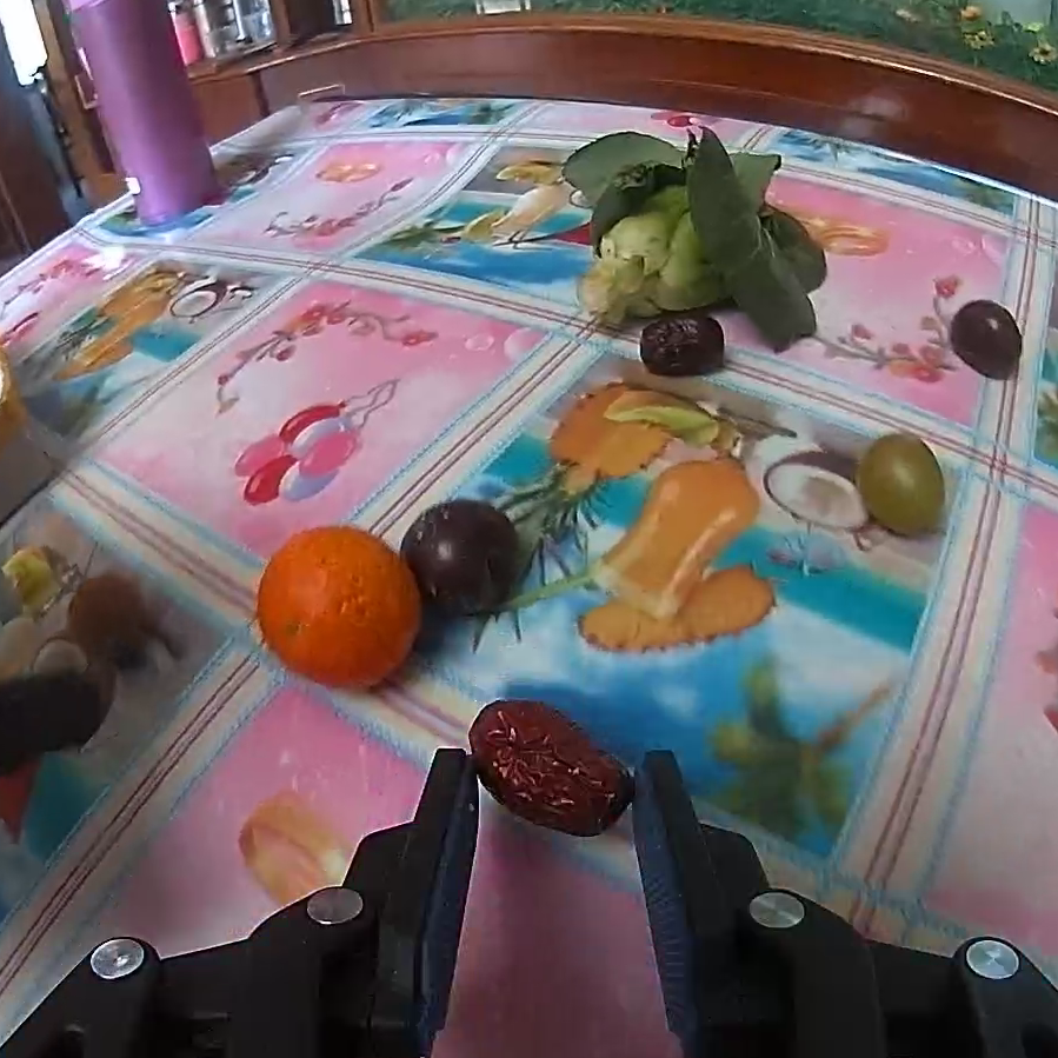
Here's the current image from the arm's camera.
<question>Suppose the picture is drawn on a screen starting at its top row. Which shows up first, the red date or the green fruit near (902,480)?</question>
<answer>The green fruit</answer>
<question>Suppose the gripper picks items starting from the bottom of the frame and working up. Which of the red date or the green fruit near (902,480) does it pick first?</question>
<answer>The red date</answer>
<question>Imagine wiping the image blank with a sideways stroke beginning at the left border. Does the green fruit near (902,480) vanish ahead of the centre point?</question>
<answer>No</answer>
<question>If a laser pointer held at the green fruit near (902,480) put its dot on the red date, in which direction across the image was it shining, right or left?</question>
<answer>Left</answer>
